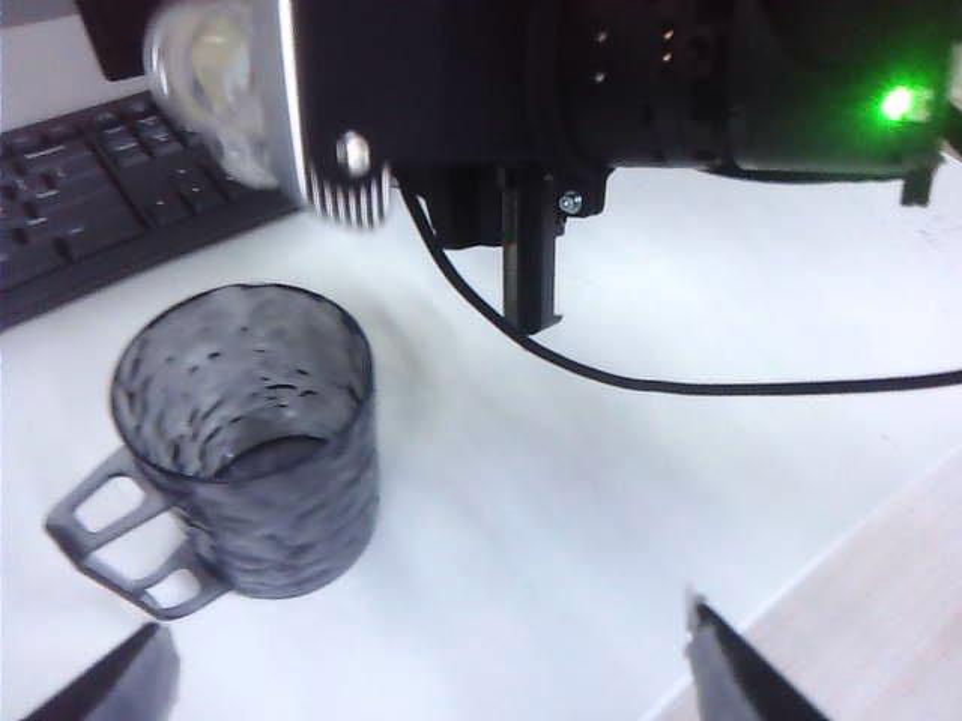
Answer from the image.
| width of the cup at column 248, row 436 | 10 cm |
